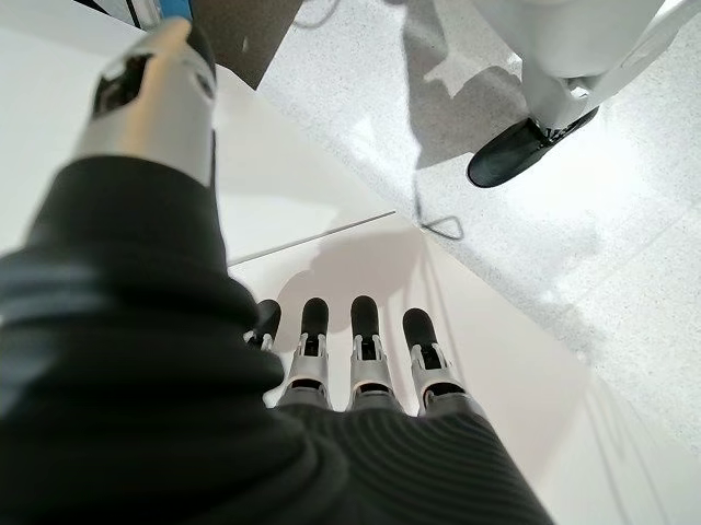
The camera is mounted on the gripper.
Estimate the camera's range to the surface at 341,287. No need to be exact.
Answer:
approx. 25 cm
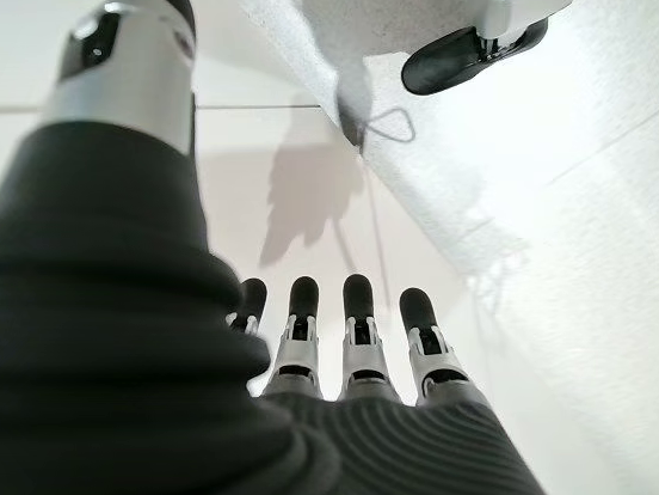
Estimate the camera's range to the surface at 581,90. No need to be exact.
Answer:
approx. 51 cm
